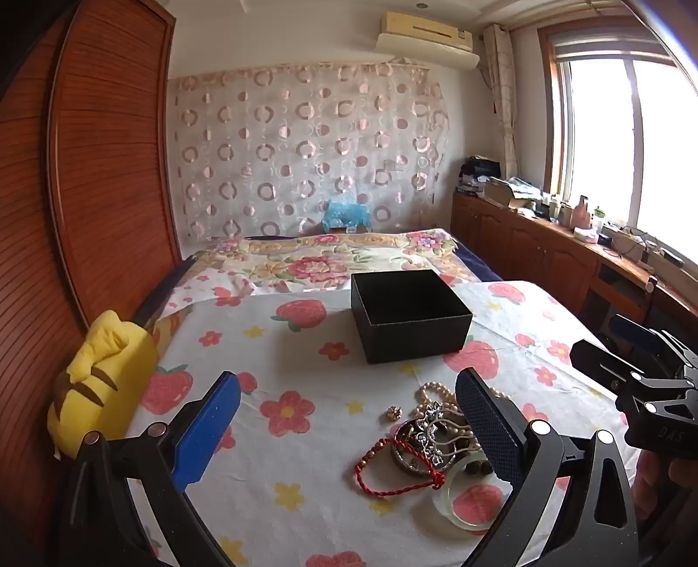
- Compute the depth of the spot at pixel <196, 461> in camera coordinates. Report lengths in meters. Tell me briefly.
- About 0.062 meters from the camera.
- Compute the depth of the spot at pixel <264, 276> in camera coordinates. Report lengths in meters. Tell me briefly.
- About 1.127 meters from the camera.
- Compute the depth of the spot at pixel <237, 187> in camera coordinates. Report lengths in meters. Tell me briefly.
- About 1.888 meters from the camera.
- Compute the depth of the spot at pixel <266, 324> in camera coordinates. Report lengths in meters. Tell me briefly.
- About 0.371 meters from the camera.
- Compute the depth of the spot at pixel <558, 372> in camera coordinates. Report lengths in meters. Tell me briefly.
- About 0.268 meters from the camera.
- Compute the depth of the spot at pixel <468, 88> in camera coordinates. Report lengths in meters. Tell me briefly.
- About 1.670 meters from the camera.
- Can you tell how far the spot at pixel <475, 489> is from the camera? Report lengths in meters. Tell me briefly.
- Around 0.165 meters.
